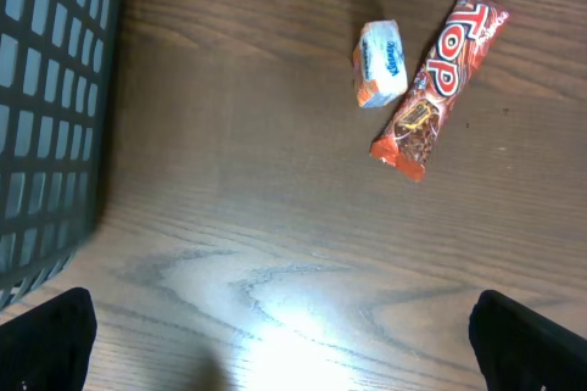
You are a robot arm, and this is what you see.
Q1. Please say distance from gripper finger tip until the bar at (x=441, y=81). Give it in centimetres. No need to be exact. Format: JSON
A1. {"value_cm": 30}

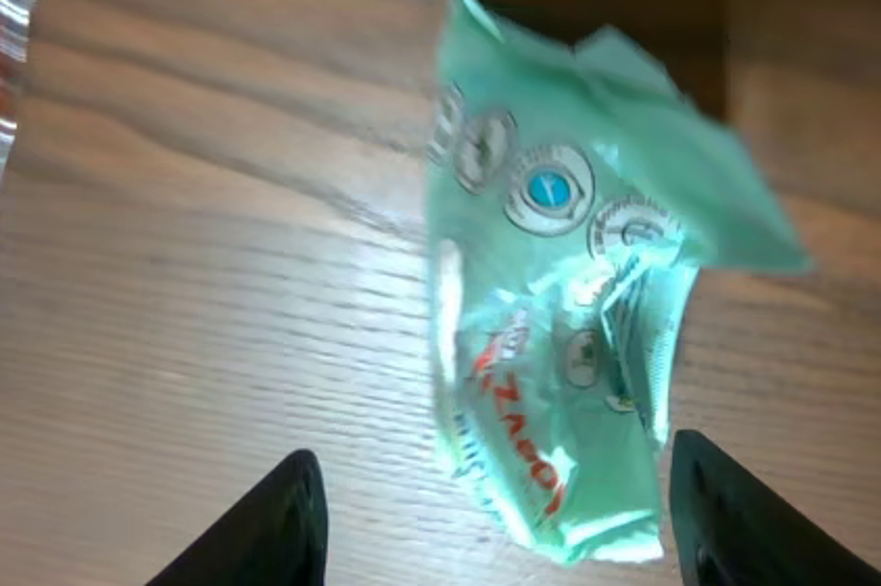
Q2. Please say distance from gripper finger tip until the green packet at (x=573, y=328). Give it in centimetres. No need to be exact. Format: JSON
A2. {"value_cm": 3}

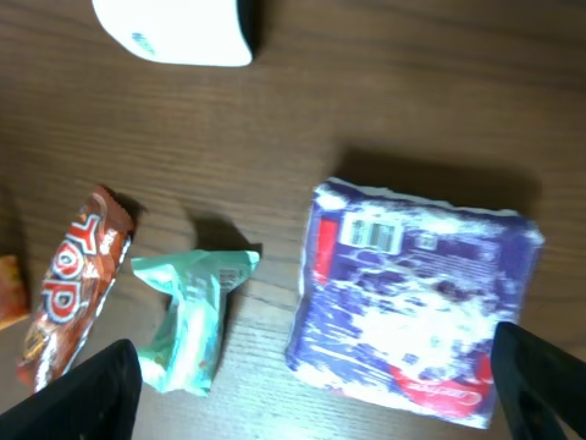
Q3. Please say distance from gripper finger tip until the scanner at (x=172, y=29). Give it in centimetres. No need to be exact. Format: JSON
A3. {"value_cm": 21}

